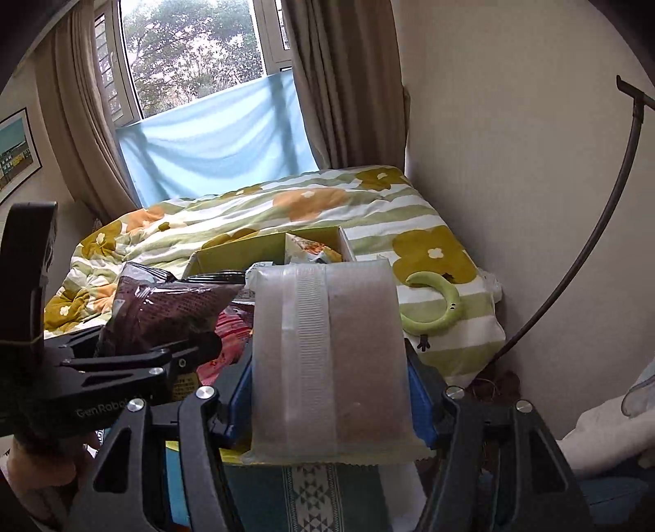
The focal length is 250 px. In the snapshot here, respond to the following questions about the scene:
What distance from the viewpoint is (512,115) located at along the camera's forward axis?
431 millimetres

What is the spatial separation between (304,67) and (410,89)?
52.4 centimetres

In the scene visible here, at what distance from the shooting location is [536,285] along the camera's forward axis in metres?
0.526

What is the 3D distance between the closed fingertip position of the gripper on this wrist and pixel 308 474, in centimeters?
24.1

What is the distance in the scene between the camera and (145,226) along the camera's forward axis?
1081mm

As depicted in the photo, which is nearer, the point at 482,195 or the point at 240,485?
the point at 240,485

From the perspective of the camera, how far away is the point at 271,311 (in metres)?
0.093

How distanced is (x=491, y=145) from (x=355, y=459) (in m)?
0.853

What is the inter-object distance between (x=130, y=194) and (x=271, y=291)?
1.750 metres

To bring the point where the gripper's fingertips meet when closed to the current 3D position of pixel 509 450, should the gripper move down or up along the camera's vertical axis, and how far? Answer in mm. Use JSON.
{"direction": "down", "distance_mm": 17}

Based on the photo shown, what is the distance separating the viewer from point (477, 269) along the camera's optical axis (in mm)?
673

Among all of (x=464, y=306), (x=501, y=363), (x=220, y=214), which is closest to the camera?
(x=464, y=306)

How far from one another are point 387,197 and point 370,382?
0.975 metres

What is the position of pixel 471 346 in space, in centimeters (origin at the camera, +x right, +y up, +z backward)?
(34.9, -16.3, -52.7)

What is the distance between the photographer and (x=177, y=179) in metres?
1.331

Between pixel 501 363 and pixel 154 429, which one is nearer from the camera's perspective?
pixel 154 429

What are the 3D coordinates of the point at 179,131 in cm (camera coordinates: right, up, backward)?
(-90.6, 89.8, -112.9)

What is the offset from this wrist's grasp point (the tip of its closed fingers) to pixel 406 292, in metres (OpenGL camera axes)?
(0.206, 0.001, -0.516)

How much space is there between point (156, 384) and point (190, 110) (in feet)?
5.275

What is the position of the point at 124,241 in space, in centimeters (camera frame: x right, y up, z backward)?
(-108.4, 20.3, -99.7)

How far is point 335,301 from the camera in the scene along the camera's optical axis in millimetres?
92

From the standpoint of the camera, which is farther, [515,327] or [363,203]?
[363,203]

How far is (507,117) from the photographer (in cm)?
45.3

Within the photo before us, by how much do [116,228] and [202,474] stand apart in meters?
1.532

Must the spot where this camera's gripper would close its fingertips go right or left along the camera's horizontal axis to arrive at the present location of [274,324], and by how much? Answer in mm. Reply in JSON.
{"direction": "left", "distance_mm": 21}

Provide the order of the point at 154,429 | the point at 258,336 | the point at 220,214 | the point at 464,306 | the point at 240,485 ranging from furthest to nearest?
the point at 220,214
the point at 464,306
the point at 240,485
the point at 258,336
the point at 154,429

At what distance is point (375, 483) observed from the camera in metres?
0.227
